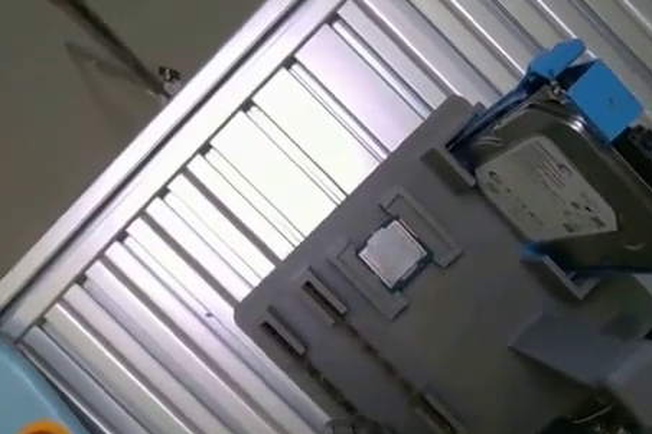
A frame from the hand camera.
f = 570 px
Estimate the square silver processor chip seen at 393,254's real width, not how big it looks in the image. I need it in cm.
~3.3cm
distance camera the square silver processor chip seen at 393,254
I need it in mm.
~356mm
